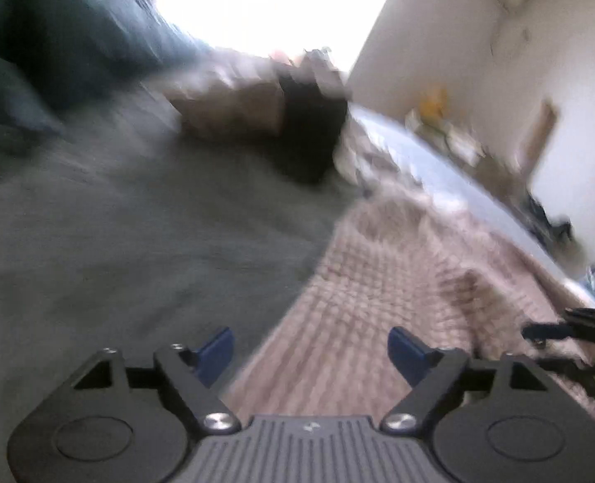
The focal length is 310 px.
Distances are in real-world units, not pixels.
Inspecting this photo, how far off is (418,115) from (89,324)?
2.736 metres

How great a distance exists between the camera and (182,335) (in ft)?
0.459

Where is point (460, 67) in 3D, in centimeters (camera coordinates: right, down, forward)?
(143.3, -159.4, 219.0)

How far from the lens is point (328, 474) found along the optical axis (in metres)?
0.043

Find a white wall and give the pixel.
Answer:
(576, 100)

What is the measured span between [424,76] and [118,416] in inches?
110.99

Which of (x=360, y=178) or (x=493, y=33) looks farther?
(x=493, y=33)

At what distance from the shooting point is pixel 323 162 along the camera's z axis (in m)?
0.411

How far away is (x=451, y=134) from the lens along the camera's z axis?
6.735 feet

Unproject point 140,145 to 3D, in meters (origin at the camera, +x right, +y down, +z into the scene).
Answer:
(-0.153, -0.095, 0.264)

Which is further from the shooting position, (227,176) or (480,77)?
(480,77)

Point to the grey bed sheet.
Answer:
(134, 241)

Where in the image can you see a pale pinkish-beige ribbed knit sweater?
[390,274]

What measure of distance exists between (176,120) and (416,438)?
0.394 meters

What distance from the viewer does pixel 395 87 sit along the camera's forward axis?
87.69 inches

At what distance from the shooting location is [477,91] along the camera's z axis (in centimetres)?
232.8

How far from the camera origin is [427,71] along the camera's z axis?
2180 mm

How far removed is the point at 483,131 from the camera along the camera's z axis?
230.7cm

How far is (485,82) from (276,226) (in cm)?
304.8

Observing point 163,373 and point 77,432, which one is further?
point 163,373
